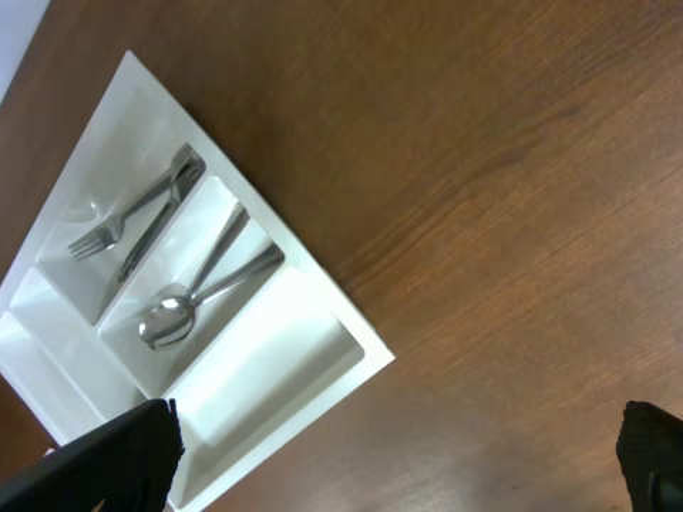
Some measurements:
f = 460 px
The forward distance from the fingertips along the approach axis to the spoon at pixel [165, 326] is 32.5 centimetres.
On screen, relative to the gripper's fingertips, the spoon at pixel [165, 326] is higher.
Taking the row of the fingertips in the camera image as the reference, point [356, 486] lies below it.
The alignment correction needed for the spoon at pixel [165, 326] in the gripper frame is 23.7 centimetres to the left and 19.2 centimetres down.
